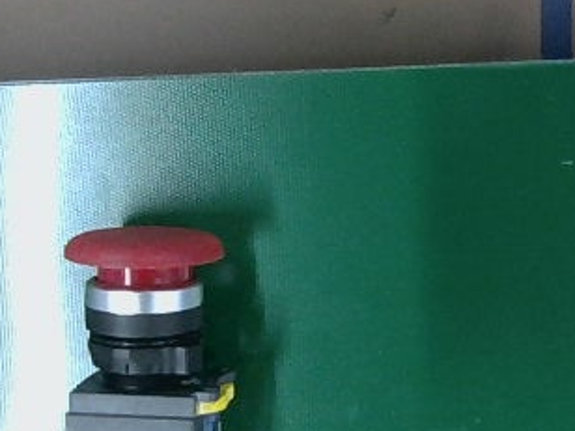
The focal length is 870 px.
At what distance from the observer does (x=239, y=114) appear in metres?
0.233

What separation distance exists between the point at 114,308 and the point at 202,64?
11.8 cm

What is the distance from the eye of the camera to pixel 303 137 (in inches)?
9.10

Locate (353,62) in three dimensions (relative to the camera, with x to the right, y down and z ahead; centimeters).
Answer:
(2.3, -5.2, 29.7)

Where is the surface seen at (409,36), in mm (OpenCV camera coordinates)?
(41, -60, 294)

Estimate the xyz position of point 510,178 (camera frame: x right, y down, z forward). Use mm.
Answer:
(58, -10, 224)

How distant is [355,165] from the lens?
0.229m

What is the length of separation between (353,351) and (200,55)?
127 millimetres

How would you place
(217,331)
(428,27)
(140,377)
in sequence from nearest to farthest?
1. (140,377)
2. (217,331)
3. (428,27)

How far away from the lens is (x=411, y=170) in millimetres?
227

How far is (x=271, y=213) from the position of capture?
0.766 feet

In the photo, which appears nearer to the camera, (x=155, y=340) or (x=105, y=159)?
(x=155, y=340)

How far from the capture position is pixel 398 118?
22.7 cm

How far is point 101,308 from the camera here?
0.706ft

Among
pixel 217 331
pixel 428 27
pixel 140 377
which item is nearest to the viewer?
pixel 140 377

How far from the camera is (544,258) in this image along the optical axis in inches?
8.80

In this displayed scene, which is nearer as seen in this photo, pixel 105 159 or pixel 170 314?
pixel 170 314

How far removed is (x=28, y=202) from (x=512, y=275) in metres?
0.132

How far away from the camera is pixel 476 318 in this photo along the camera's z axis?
227mm

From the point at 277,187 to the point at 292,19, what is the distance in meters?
0.089

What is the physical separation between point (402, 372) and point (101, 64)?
156mm

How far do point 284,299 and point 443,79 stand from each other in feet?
0.235

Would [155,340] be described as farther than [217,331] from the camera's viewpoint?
No
